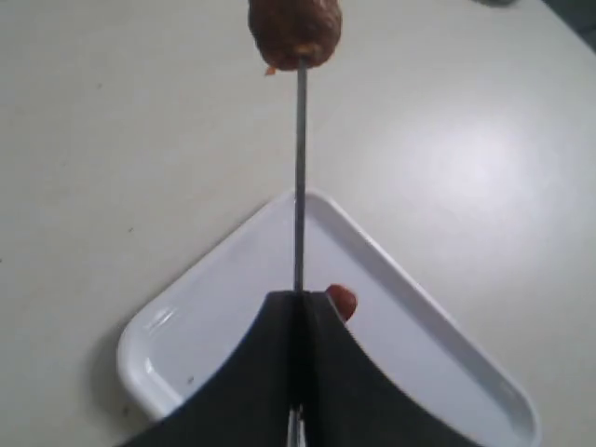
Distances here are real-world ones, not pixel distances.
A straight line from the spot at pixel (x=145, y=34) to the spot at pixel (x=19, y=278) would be 22 cm long.
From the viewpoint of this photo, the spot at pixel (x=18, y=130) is 29 cm away.
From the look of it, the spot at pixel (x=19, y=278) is 25 cm from the camera.
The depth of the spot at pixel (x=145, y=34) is 37 cm.
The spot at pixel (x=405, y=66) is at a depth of 50 cm.
